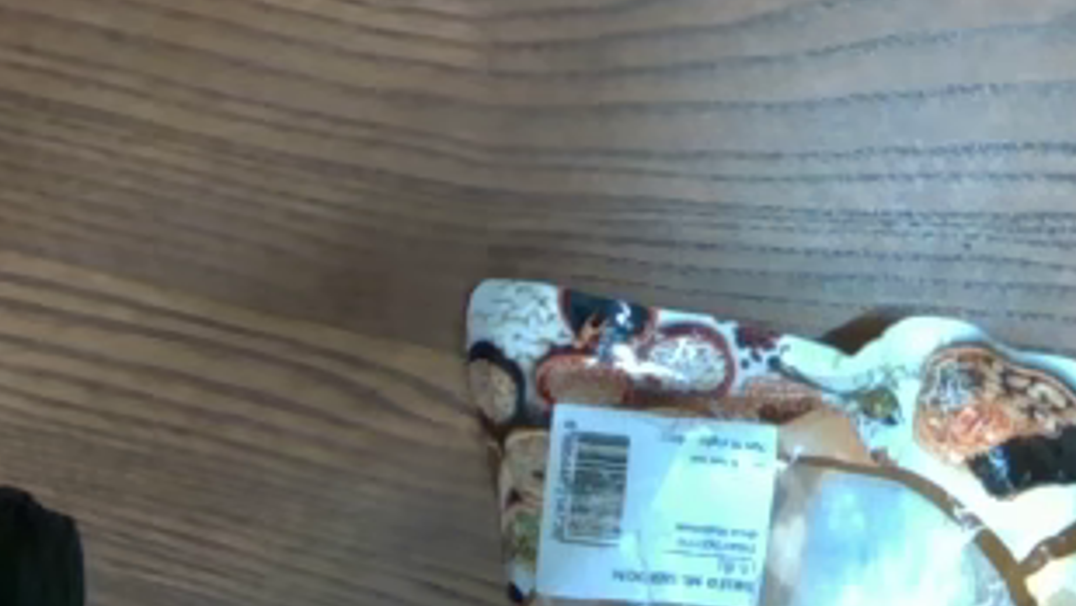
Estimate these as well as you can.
### Tell me if the white label would slide into a 3 centimeters opening without touching the sides. (Y/N)
N.

### Depth to the white label, please.
24.0 centimeters or so.

